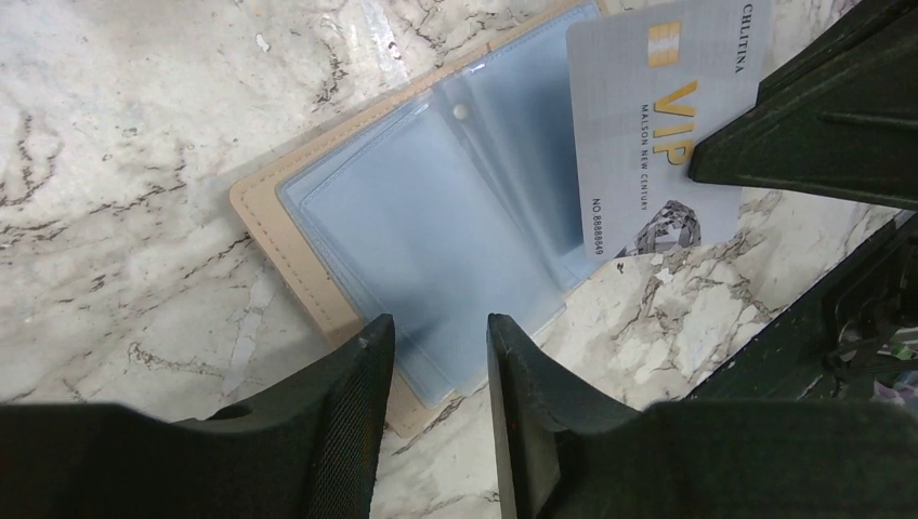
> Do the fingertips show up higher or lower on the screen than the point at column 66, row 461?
higher
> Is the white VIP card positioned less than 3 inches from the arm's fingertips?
nope
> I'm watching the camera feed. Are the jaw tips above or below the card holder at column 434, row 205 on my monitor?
below
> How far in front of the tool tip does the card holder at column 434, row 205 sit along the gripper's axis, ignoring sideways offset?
~1.5 inches
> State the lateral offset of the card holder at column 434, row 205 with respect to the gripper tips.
left: 0.1 inches
